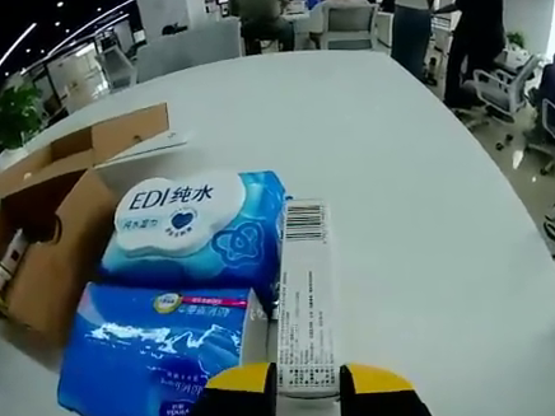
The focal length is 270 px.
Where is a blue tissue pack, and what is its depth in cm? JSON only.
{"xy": [157, 350], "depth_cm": 11.5}
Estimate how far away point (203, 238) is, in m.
0.156
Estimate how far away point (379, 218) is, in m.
0.240
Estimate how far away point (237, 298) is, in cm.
13.6
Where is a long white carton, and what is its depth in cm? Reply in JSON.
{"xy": [308, 304], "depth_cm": 12.1}
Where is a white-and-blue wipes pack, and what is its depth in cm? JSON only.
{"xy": [195, 230], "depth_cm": 15.8}
